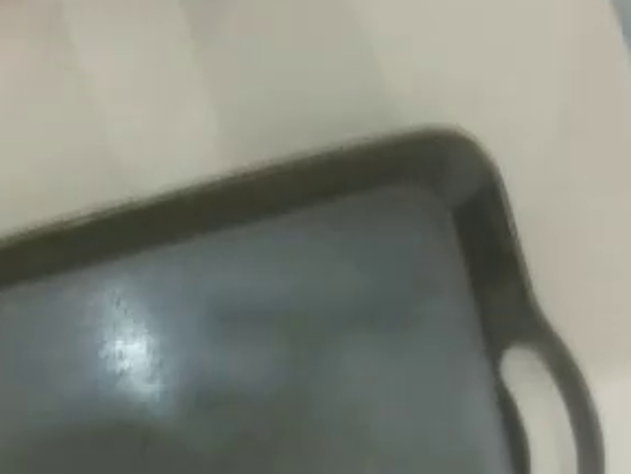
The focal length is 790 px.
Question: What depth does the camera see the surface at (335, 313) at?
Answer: Roughly 347mm from the viewpoint.

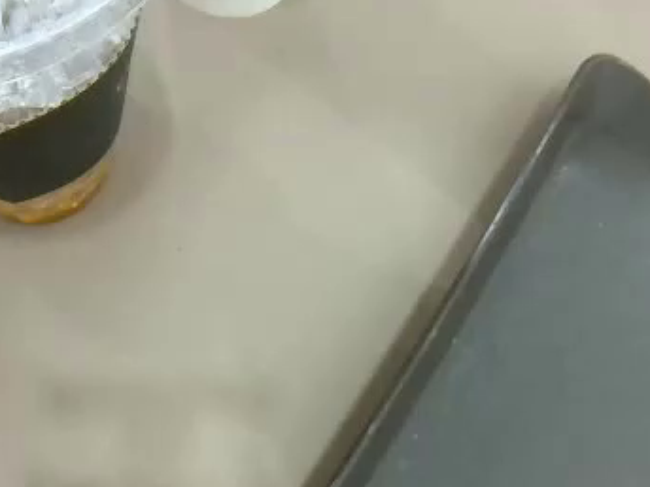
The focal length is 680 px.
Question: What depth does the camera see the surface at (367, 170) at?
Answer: Roughly 284mm from the viewpoint.

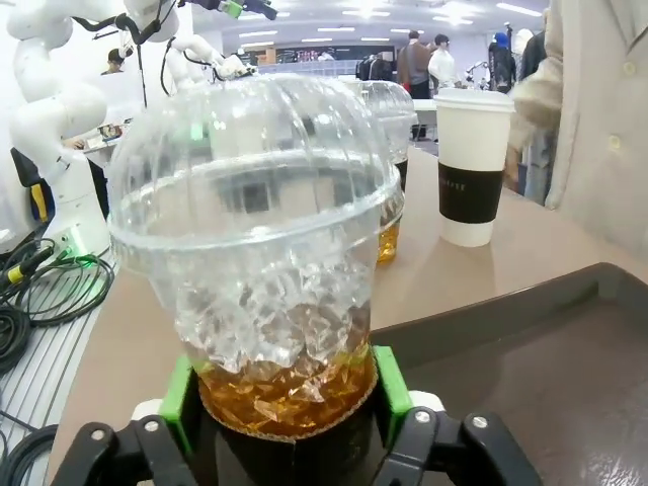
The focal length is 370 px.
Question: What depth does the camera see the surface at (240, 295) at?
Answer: Roughly 78mm from the viewpoint.

